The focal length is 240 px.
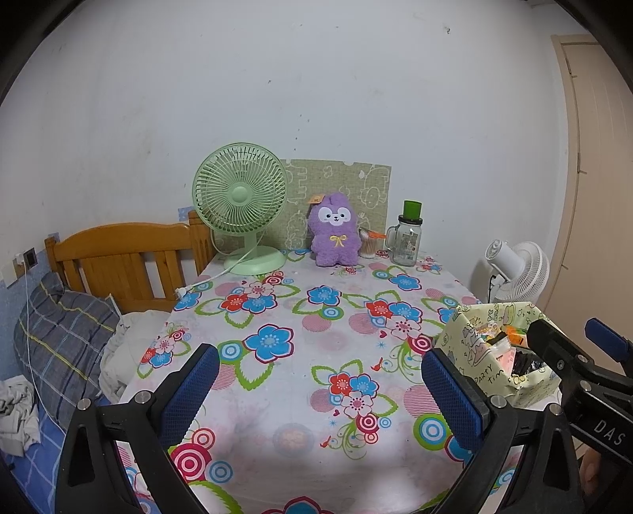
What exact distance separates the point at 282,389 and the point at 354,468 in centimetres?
14.6

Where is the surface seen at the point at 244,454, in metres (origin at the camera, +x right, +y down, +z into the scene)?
(-0.084, 0.200, 0.210)

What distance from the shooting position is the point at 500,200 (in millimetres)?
768

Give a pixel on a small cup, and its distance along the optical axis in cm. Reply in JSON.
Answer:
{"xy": [369, 245], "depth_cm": 72.5}

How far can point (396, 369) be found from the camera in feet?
1.12

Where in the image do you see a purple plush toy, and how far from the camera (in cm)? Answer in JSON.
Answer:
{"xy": [334, 235], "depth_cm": 65.4}

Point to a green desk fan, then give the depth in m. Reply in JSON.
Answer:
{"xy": [241, 206], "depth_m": 0.494}

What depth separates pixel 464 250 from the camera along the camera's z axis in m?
0.85

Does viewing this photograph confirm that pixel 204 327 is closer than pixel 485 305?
No

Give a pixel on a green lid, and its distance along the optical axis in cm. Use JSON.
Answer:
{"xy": [412, 210], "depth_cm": 63.4}

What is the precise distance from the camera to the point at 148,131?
55.1 cm

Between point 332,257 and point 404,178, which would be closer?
point 332,257

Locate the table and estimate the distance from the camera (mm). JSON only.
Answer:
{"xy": [277, 308], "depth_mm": 483}

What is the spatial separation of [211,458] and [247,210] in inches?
18.46

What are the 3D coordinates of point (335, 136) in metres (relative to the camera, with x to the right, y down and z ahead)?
(0.050, -0.423, 0.649)

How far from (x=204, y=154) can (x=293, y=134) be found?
0.28 m

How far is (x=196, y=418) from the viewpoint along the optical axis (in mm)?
243

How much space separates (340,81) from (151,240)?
800mm

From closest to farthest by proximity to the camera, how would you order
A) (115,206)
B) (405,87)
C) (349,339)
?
1. (349,339)
2. (405,87)
3. (115,206)

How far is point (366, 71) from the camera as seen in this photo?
1.809ft

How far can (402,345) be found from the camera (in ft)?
1.27

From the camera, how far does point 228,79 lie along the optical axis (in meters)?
0.53
